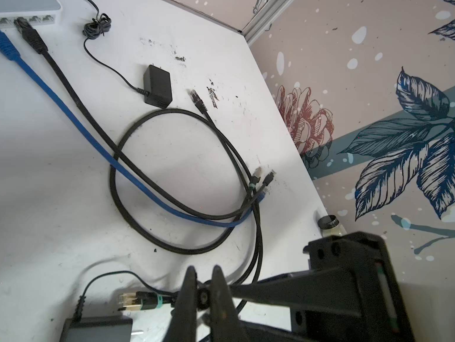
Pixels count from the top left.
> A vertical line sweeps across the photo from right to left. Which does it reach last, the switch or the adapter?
the switch
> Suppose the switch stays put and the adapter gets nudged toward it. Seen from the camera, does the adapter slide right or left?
left
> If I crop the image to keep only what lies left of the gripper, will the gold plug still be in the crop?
yes
